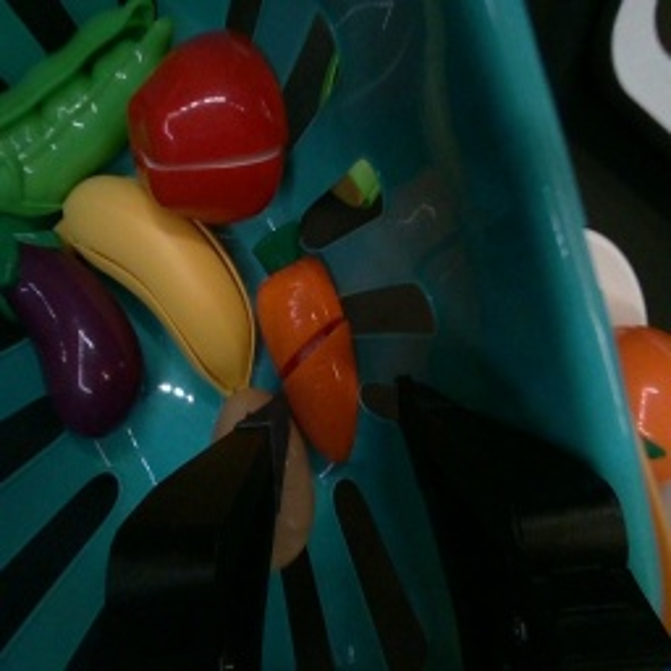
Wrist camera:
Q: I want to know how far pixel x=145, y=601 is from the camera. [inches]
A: 2.7 in or so.
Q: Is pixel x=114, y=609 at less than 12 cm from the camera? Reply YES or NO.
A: YES
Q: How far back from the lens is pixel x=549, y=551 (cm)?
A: 7.1 cm or so.
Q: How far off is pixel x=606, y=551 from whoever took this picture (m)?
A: It's 0.072 m away.
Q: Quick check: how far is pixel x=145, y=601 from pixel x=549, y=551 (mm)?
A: Approximately 70 mm.
